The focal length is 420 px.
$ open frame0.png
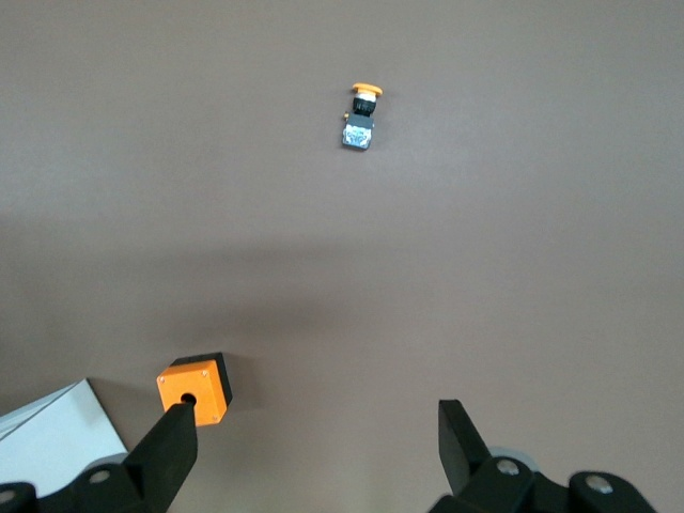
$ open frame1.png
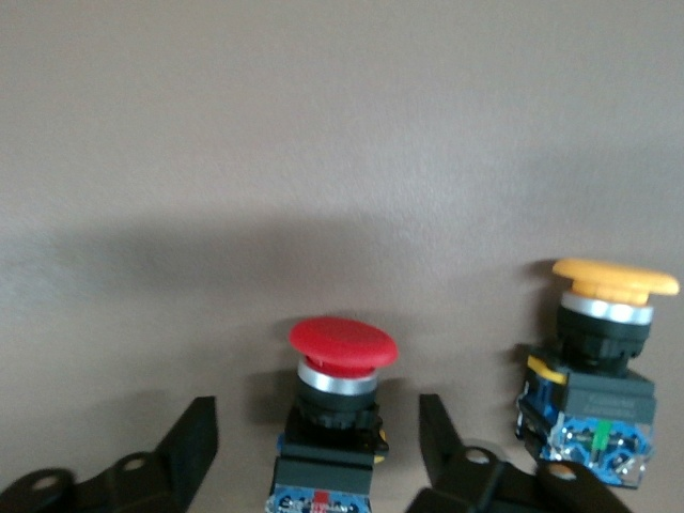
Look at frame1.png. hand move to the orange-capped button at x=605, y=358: 10.0 centimeters to the right, 2.8 centimeters up and 2.2 centimeters back
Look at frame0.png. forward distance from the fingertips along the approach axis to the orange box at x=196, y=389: 37.2 centimeters
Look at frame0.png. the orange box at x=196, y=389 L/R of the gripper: left
